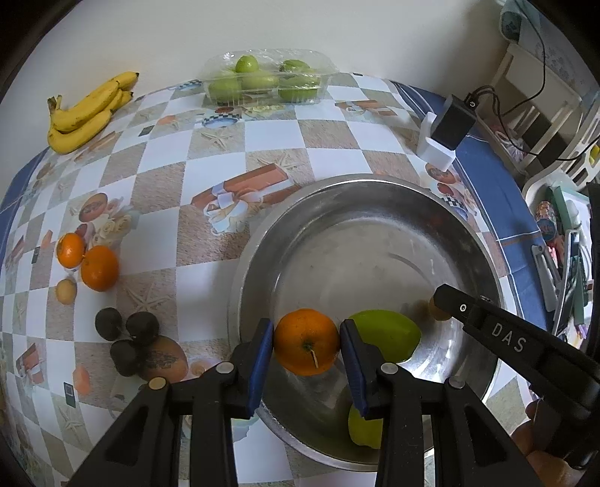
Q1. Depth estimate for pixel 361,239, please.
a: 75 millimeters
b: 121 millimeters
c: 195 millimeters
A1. c: 195 millimeters

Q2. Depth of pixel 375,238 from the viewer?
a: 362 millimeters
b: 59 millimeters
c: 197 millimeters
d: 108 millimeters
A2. c: 197 millimeters

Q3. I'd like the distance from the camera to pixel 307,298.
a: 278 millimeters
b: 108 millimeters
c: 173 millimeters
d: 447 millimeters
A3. c: 173 millimeters

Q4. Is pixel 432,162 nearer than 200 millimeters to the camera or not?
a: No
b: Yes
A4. a: No

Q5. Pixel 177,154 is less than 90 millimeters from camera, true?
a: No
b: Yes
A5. a: No

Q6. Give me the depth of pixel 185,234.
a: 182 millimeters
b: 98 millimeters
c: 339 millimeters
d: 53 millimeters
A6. a: 182 millimeters

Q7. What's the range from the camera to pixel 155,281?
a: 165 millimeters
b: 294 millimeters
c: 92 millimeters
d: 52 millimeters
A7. a: 165 millimeters

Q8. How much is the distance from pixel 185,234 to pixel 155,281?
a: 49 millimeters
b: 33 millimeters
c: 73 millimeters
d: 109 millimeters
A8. a: 49 millimeters

